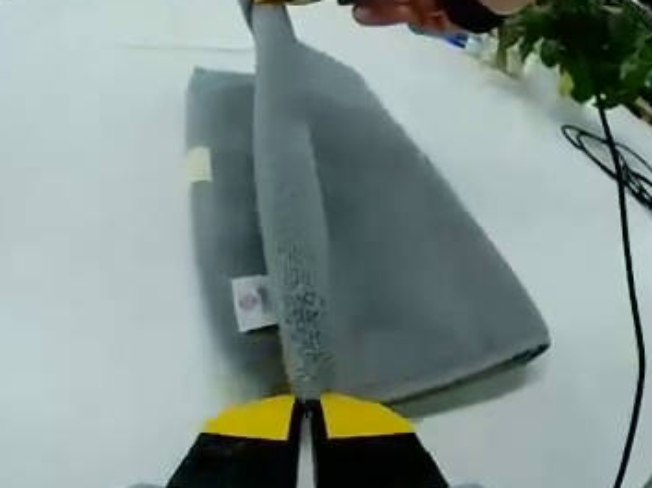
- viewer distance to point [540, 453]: 17 centimetres
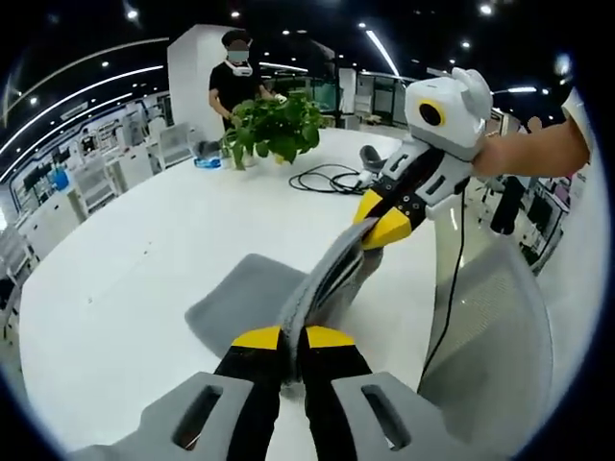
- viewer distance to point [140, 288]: 31 centimetres
